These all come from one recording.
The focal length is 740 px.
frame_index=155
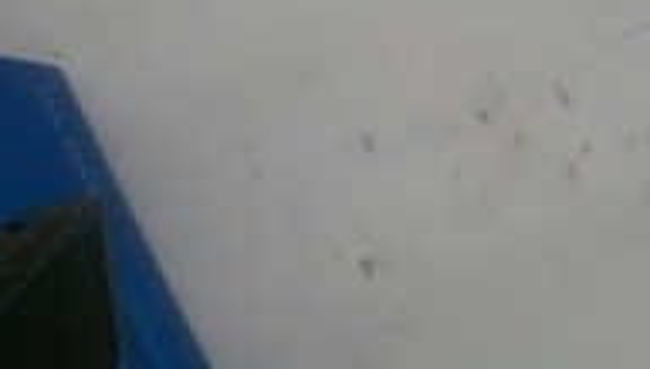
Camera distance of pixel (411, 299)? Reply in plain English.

About 11.8 inches from the camera.

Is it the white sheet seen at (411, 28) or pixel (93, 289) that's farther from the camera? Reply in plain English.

The white sheet seen at (411, 28) is more distant.

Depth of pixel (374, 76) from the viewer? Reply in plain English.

Pixel (374, 76) sits about 11.6 inches away.

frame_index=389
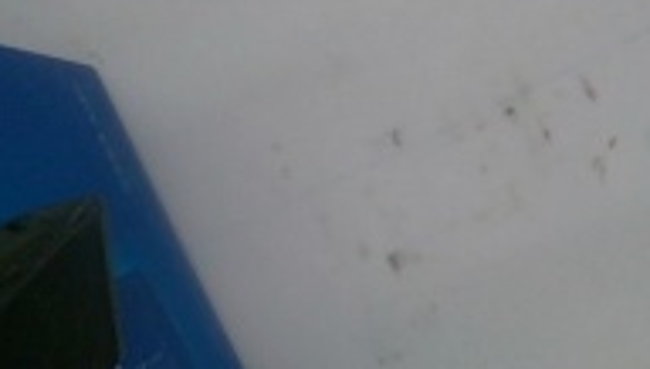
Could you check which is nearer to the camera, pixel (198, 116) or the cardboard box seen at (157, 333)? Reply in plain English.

the cardboard box seen at (157, 333)

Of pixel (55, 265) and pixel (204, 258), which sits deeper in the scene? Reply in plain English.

Pixel (204, 258) is farther.

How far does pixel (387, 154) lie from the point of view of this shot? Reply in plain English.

Around 11.9 inches.

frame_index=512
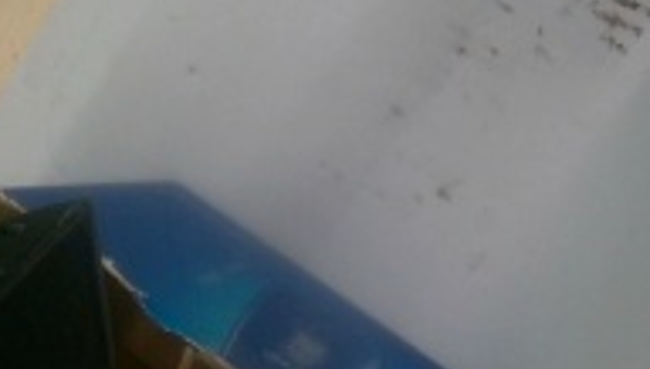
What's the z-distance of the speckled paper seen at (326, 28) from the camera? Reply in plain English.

15.9 inches from the camera.

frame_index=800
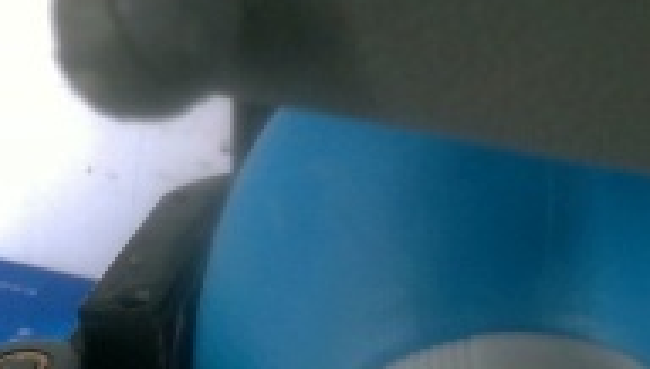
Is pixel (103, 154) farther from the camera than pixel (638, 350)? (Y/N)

Y

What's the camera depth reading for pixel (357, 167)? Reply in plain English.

2.9 inches from the camera.

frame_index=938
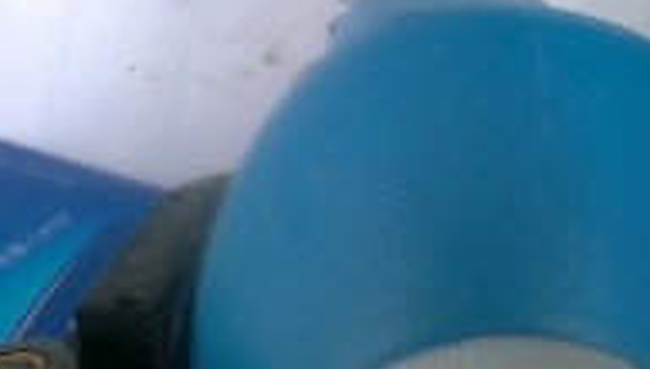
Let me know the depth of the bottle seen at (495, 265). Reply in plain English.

2.6 inches from the camera.

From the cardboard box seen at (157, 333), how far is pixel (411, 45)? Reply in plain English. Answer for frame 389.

It's about 5.8 inches.

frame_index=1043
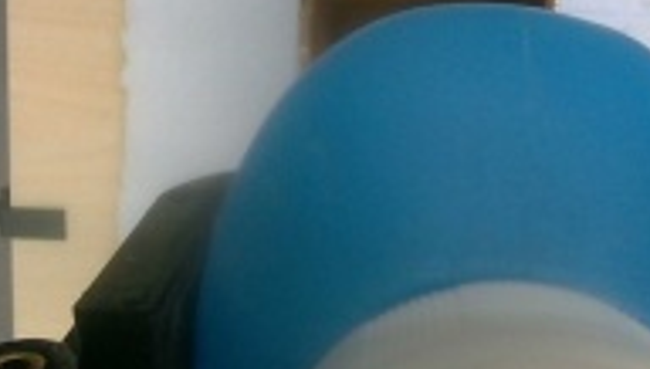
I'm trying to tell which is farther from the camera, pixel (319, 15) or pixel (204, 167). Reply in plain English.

That's pixel (204, 167).

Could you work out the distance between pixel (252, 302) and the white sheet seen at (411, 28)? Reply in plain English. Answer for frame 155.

Somewhere around 5.1 inches.

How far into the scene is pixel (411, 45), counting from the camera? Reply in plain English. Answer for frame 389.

Roughly 11.7 inches from the viewpoint.

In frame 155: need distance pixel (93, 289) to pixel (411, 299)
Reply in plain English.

Straight line: 8.6 inches.

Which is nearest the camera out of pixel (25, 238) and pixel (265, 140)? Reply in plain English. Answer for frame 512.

Should be pixel (25, 238).

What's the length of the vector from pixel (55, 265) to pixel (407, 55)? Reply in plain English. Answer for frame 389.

Estimated: 9.1 inches.

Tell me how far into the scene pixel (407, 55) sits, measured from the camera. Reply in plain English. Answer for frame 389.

Close to 11.7 inches.

